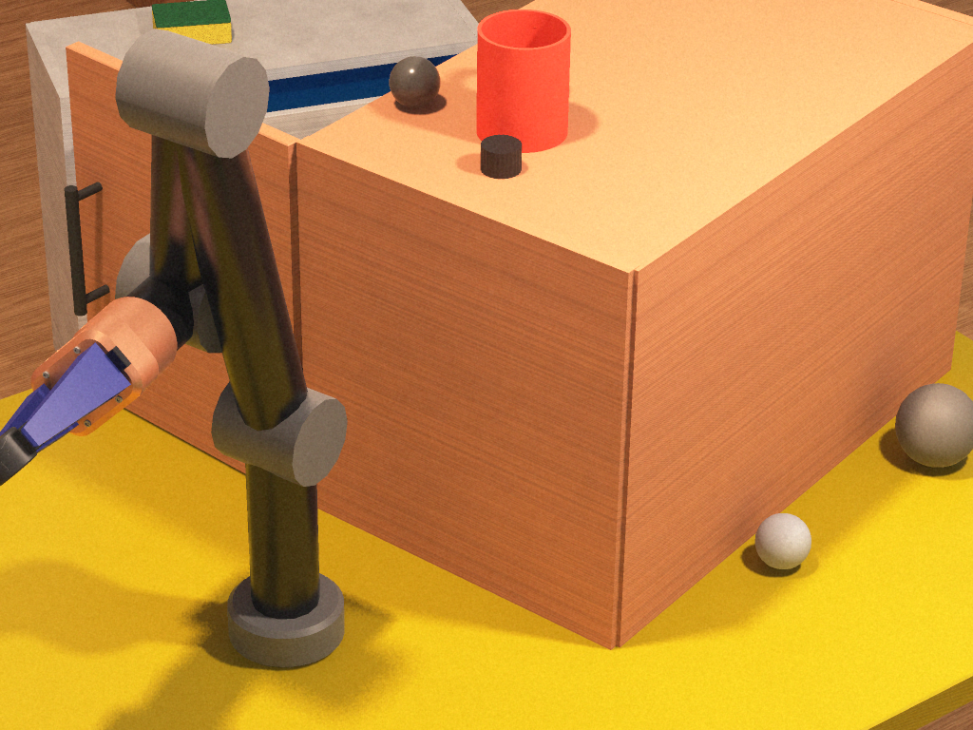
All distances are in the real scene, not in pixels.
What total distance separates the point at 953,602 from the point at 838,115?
392mm

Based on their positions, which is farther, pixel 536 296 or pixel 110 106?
pixel 110 106

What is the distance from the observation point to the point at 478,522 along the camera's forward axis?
6.877ft

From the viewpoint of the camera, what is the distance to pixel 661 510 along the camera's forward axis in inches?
80.42

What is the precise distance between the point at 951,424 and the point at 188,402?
63.7 cm

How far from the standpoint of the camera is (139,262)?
1.89 metres

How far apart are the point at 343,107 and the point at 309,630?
143.7cm

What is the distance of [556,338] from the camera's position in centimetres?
195.5

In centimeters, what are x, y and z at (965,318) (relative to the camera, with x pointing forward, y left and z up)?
(386.5, -68.8, 6.6)

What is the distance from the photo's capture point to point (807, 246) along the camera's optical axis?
6.847 feet

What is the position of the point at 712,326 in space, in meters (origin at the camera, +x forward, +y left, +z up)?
(2.005, -0.168, 0.029)

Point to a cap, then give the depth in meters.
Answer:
(501, 157), 1.987 meters

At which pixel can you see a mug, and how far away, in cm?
(524,78), 199.8 cm

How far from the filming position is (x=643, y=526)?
2.03 metres

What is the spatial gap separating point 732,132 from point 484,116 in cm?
19.3

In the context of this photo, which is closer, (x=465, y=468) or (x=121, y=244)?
(x=465, y=468)

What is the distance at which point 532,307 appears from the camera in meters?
1.96

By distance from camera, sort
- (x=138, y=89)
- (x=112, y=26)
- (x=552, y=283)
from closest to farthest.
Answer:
(x=138, y=89) → (x=552, y=283) → (x=112, y=26)

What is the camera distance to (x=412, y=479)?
2123 millimetres
